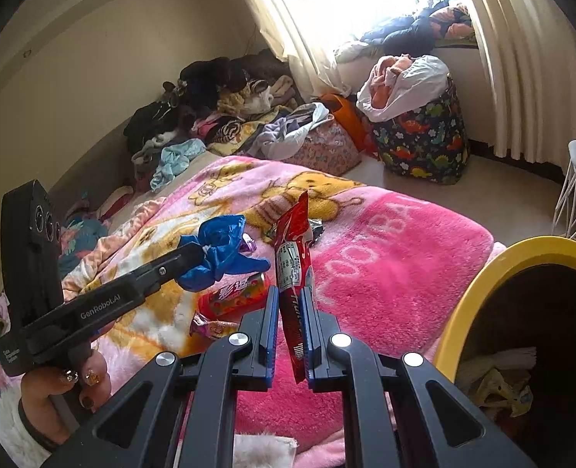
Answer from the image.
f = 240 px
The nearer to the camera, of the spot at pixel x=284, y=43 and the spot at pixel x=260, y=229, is the spot at pixel x=260, y=229.
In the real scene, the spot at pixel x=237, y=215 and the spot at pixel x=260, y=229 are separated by 7.3 inches, point to point.
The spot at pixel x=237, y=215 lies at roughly 7.3 inches from the camera.
